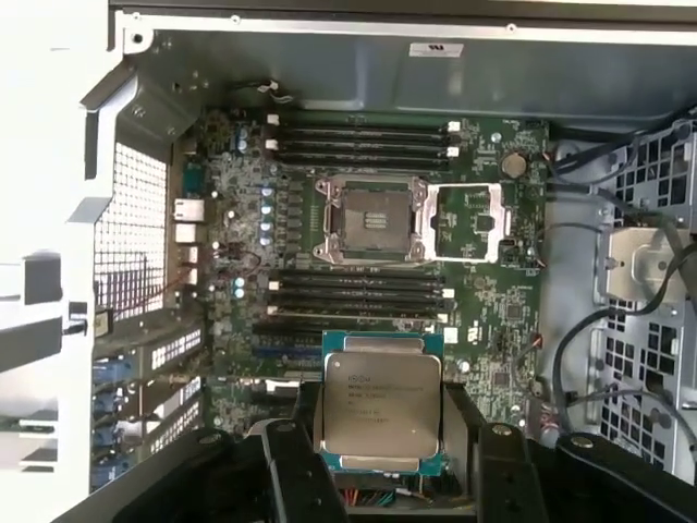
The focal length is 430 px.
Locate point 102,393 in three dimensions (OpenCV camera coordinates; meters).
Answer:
(-0.147, 0.075, 0.253)

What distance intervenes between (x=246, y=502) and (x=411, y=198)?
0.960ft

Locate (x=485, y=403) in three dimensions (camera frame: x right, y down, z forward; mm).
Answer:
(117, 118, 372)

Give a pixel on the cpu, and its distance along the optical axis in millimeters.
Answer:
(378,405), 160 millimeters

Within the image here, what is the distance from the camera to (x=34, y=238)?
396mm

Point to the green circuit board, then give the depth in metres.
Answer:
[479,316], 0.370 metres

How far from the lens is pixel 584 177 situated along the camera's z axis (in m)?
0.38

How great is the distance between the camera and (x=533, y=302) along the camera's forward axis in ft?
1.21

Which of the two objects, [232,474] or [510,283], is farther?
[510,283]

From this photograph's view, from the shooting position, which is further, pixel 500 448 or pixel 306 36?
pixel 306 36

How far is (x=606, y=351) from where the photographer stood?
0.38m

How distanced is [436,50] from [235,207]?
0.664 feet

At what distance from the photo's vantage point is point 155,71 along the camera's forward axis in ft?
0.81

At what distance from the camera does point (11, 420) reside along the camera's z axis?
0.39m

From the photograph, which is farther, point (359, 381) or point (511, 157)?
point (511, 157)

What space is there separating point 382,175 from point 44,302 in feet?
1.03

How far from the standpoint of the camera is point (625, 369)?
0.35m

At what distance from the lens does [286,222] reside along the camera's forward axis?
0.37 m
